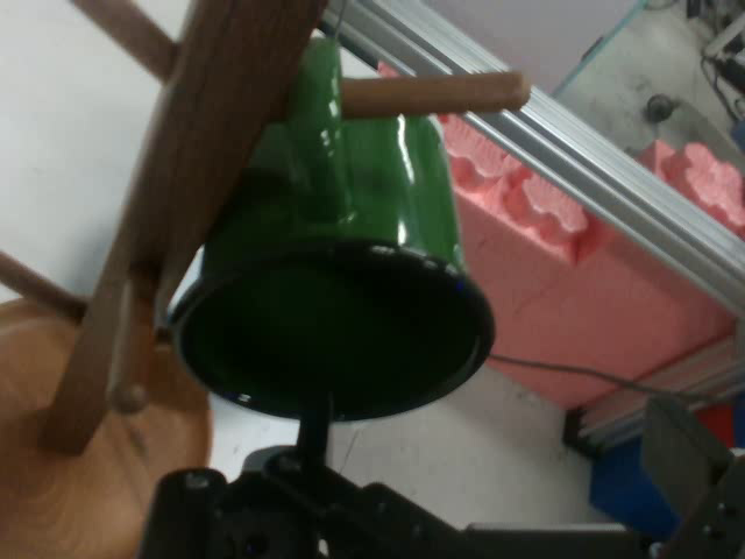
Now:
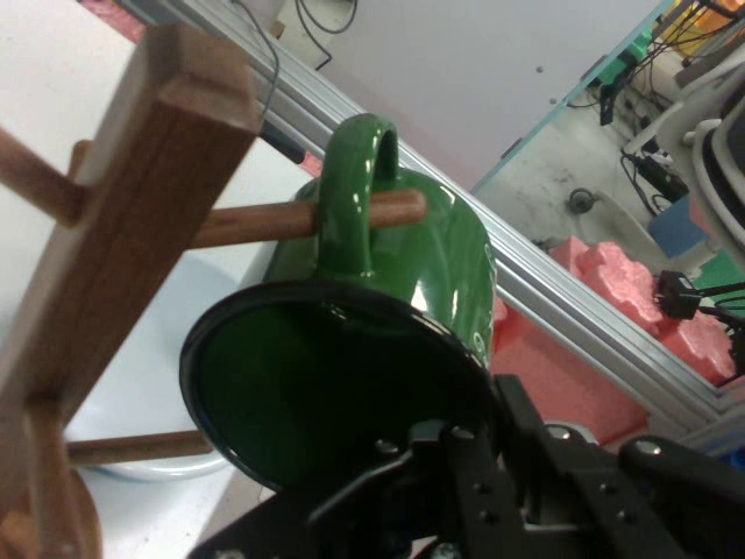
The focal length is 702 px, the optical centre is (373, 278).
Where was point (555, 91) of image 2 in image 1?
out of view
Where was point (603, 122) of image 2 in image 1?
[690, 15]
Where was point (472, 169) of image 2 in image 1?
[551, 72]
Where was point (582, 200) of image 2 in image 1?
[660, 108]
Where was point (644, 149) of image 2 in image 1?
[726, 50]
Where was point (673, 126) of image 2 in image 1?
out of view
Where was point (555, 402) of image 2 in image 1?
[637, 312]
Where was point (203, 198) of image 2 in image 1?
moved
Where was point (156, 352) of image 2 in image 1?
hidden
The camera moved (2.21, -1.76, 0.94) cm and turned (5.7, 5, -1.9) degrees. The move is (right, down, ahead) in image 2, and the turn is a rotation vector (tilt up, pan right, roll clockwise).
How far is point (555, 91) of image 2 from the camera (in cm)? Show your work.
In image 1: out of view, so can't triangulate
Depth ≈ 87.6 cm
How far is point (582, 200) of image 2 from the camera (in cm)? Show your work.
In image 1: (660, 108)
Lens distortion: small
Corrected for the turn = (660, 108) rotated by (-5.7, -5, 1.9) degrees = (590, 193)
Parallax in x = 590 - 582 = 8 px, too small to triangulate
Depth ≈ 181.1 cm
